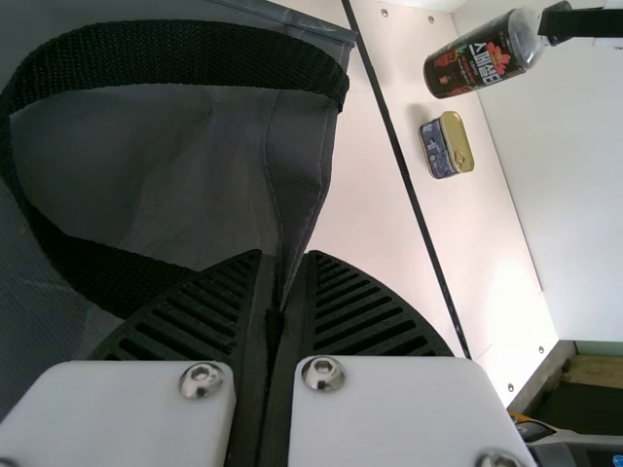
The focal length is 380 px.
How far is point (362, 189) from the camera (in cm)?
52.0
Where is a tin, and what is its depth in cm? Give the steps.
Pixel: (442, 136)
Opposite edges: (438, 118), (454, 174)
Span in the image = sqrt((454 - 438)**2 + (174 - 118)**2) = 58 px
Real span ~ 9.0 cm
Depth = focal length * real span / span in the image = 380 * 9.0 / 58 = 59.0 cm
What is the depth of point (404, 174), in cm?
57.7
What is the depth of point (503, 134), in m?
0.754
